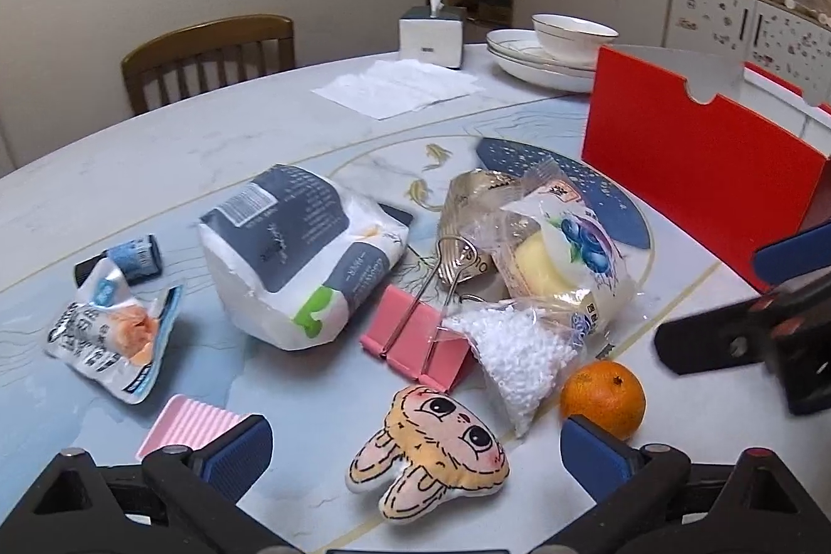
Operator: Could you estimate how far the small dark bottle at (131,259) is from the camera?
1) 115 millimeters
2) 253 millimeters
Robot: 2)
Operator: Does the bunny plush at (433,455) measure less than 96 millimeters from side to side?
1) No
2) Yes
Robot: 2)
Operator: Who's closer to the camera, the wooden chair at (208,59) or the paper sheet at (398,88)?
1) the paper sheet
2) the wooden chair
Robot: 1)
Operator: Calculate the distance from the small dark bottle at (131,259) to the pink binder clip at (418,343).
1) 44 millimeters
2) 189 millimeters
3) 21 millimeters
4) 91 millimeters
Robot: 2)
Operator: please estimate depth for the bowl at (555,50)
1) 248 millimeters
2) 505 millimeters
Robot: 2)
